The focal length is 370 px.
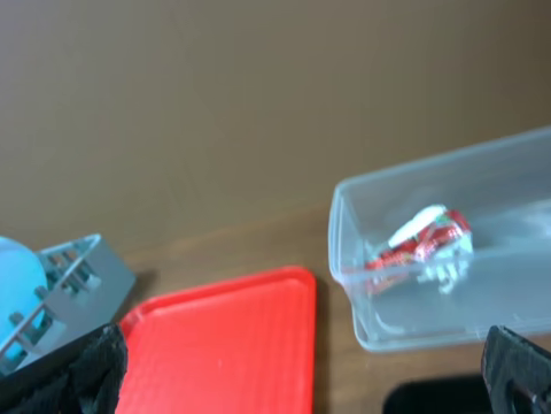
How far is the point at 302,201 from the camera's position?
68.1 cm

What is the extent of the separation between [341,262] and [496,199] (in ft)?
0.756

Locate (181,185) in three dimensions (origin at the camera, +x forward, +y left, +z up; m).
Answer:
(0.700, 0.170, 0.039)

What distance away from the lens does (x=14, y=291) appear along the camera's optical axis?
0.540 m

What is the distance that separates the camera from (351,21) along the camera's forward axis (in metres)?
0.521

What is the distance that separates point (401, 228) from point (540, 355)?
0.443 metres

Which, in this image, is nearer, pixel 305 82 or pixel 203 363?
pixel 203 363

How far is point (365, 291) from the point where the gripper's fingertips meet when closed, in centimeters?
29.1

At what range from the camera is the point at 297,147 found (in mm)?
629

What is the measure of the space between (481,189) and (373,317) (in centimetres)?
20.6

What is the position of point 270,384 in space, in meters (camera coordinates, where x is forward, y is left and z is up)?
(0.381, 0.004, -0.181)

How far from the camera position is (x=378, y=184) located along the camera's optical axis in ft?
1.485

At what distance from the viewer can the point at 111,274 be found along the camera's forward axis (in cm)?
63.5

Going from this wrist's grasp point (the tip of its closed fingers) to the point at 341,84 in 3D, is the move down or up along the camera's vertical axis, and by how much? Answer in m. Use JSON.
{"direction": "up", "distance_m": 0.223}

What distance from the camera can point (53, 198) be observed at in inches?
29.77

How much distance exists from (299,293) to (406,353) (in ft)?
0.542

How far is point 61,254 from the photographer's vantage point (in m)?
0.680

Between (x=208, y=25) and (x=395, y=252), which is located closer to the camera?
(x=395, y=252)

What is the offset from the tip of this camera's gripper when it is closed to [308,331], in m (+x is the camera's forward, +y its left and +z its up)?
(0.322, -0.030, -0.105)

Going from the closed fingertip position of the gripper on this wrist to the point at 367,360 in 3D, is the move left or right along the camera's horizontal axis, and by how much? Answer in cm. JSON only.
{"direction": "right", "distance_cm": 8.4}

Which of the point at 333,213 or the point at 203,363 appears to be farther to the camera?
the point at 203,363

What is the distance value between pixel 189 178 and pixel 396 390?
0.516 metres

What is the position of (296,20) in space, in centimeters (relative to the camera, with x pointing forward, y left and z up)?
(53.2, -3.1, 26.8)

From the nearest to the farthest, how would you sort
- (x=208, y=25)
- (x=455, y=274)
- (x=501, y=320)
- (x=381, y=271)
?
(x=381, y=271)
(x=501, y=320)
(x=455, y=274)
(x=208, y=25)

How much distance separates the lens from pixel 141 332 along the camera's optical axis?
543mm

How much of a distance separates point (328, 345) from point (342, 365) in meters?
0.031

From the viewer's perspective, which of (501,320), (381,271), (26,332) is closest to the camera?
(381,271)
